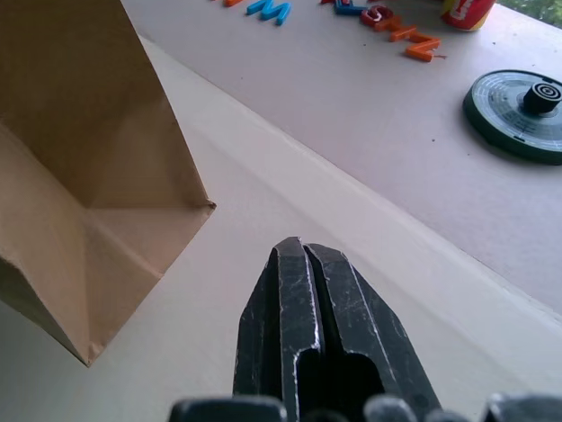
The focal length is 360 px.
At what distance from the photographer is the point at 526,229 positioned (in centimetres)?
24.0

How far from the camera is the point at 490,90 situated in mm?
304

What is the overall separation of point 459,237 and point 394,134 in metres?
0.099

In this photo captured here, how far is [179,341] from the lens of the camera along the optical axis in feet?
0.576

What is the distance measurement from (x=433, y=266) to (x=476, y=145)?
125 millimetres

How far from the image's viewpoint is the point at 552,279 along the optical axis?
0.721 ft

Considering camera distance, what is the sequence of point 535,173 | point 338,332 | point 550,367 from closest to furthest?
point 338,332 → point 550,367 → point 535,173

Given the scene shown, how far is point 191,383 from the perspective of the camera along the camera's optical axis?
169 mm

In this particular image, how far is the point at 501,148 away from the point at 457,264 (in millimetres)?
125

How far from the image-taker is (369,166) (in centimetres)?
26.6

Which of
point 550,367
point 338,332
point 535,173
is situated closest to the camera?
point 338,332

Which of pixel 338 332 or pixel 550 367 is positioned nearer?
pixel 338 332

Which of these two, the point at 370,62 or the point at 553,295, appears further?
the point at 370,62

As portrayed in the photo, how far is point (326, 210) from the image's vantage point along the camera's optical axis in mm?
238

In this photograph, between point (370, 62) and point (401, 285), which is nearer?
point (401, 285)

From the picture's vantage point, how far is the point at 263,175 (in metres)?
0.251

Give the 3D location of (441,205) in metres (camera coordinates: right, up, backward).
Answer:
(0.111, 0.004, -0.247)

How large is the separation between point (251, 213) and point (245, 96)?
0.130 m

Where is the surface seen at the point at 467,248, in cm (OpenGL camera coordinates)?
(12.0, -2.4, -22.9)

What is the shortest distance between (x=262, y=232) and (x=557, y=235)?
19.9 centimetres

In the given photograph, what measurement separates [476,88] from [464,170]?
0.091 metres

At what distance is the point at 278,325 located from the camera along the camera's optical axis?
61 millimetres

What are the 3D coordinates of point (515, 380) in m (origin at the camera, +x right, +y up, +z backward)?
(0.122, -0.088, -0.183)
